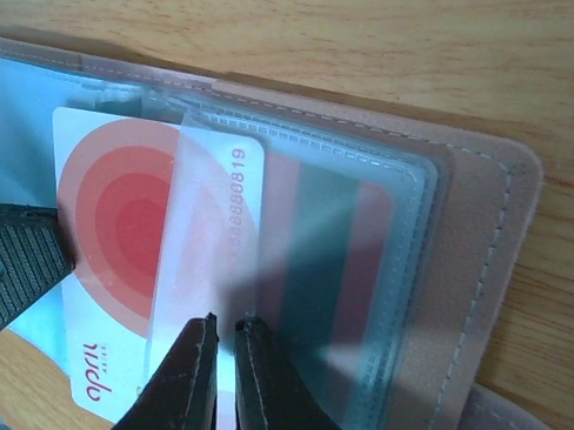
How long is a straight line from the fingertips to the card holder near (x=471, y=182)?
5.6 centimeters.
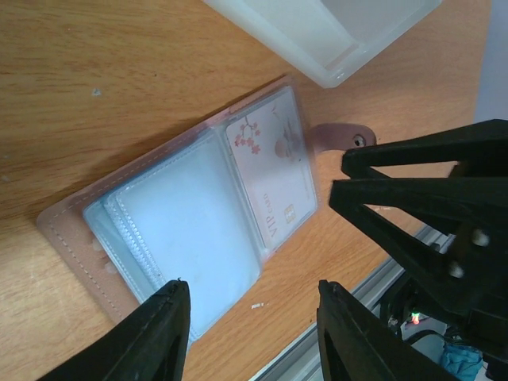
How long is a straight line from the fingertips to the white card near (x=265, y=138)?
10.7 centimeters.
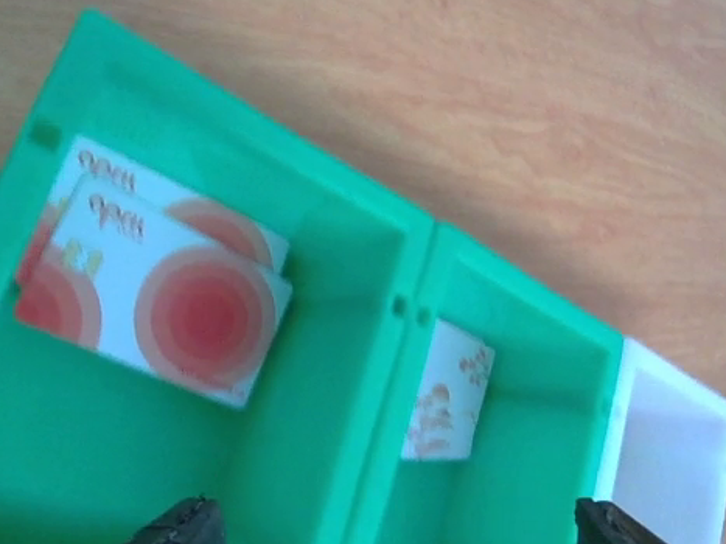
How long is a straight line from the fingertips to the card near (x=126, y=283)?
15.4 centimeters.
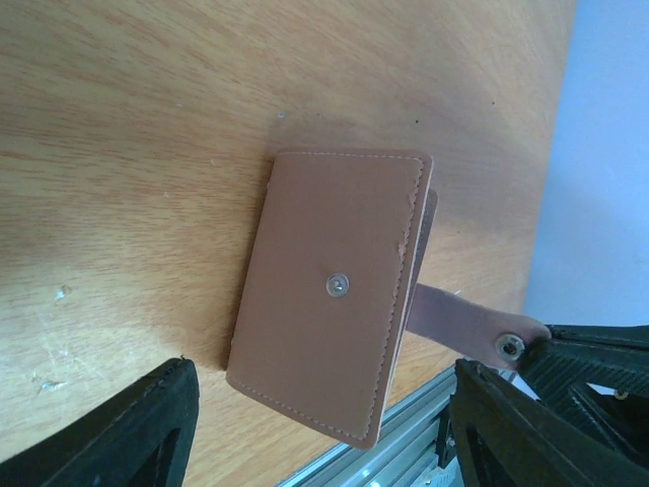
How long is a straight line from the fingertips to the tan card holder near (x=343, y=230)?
7.0 centimeters.
